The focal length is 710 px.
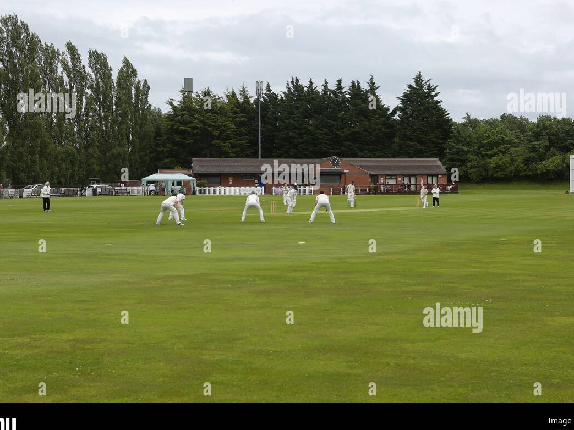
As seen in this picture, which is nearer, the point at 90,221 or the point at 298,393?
the point at 298,393

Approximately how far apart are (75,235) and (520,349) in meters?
21.6

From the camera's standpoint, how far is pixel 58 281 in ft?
48.4

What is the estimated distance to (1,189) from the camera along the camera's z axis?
77.2 meters

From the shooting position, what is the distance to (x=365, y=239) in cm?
2507

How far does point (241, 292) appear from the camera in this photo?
1340cm

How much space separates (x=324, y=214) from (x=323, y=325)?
31.2 m

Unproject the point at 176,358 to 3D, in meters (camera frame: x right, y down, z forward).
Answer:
(-1.30, 1.69, 8.41)

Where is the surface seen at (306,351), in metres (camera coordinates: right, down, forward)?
(0.24, 1.68, 8.81)

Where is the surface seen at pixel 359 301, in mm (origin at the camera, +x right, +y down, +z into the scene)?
(1265, 1498, 12401)

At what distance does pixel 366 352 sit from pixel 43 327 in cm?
465

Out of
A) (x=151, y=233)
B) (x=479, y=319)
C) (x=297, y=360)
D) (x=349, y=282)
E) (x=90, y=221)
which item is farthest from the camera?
(x=90, y=221)

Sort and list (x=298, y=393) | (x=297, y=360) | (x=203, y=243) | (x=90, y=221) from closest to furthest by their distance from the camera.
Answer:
(x=298, y=393) < (x=297, y=360) < (x=203, y=243) < (x=90, y=221)

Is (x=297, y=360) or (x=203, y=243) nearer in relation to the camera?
(x=297, y=360)

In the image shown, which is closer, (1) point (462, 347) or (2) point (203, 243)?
(1) point (462, 347)

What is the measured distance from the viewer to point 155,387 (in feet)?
23.8

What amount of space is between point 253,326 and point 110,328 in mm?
2019

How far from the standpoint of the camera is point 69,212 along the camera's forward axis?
45.0m

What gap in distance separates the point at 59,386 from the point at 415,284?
8.66 meters

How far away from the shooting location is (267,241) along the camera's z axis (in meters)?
24.4

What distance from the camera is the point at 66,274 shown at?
1590 centimetres

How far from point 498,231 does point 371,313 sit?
63.8 ft

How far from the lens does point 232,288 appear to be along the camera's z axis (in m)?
13.9
